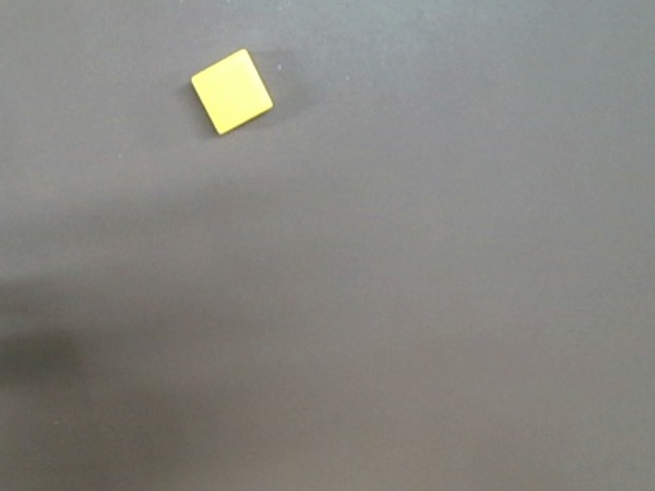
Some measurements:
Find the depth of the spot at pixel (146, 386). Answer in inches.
The depth is 24.2 in.
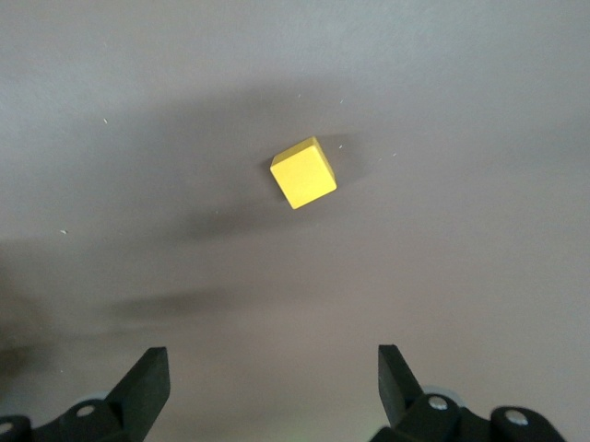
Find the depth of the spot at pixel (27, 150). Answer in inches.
The depth is 15.7 in.
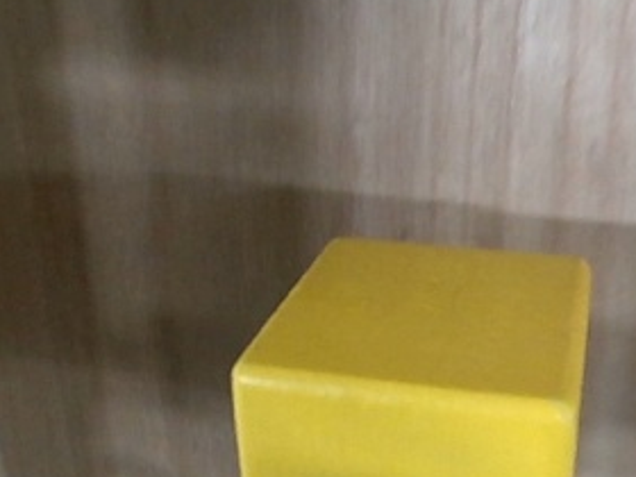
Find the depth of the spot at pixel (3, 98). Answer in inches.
The depth is 9.5 in.
